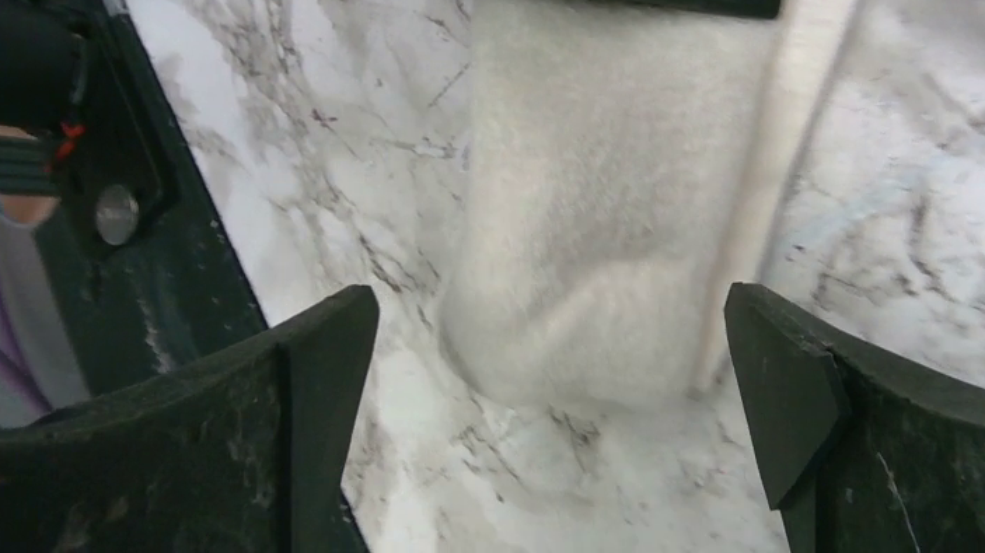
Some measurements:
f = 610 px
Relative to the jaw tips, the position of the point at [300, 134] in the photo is higher.
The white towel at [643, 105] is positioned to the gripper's right.
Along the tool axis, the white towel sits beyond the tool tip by 4.5 cm.
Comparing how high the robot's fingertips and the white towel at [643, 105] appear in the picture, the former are lower.
